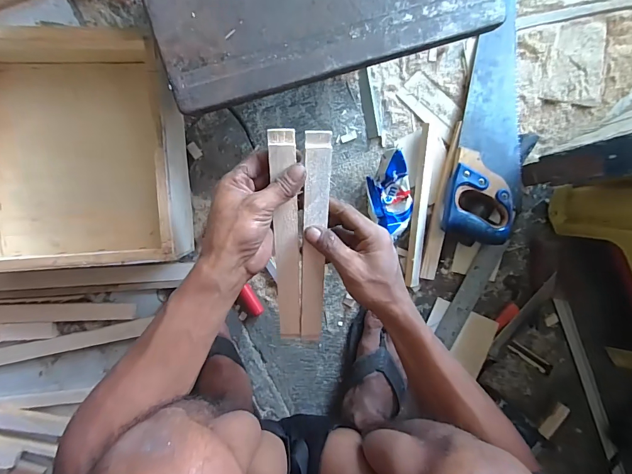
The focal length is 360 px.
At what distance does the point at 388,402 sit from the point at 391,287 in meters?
0.286

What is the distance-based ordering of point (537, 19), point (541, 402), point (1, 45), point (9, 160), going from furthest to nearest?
point (541, 402), point (537, 19), point (9, 160), point (1, 45)

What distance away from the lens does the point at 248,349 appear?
0.594 m

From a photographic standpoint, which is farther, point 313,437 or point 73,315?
point 73,315

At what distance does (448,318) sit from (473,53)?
43.6 cm

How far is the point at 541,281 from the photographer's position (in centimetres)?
60.8

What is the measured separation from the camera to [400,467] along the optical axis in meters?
0.269

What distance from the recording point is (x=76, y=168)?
52.3cm

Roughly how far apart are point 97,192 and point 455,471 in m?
0.561

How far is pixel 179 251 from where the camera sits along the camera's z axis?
1.509 feet

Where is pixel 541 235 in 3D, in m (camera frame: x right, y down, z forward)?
(0.398, -0.003, 0.629)

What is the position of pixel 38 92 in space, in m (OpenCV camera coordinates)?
(-0.391, -0.203, 0.500)

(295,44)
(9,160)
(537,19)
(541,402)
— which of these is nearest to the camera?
(295,44)

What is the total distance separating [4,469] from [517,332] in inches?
32.80

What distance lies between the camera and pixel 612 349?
62.9cm

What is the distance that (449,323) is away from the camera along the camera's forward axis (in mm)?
607

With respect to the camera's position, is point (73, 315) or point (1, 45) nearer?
point (1, 45)

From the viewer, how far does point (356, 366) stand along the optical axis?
22.76 inches

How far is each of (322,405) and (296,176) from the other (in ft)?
1.448

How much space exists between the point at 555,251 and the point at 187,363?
0.627 metres

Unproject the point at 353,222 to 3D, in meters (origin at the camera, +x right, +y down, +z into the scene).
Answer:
(0.039, -0.015, 0.377)

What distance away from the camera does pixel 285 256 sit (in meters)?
0.399

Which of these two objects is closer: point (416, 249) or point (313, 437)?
point (313, 437)
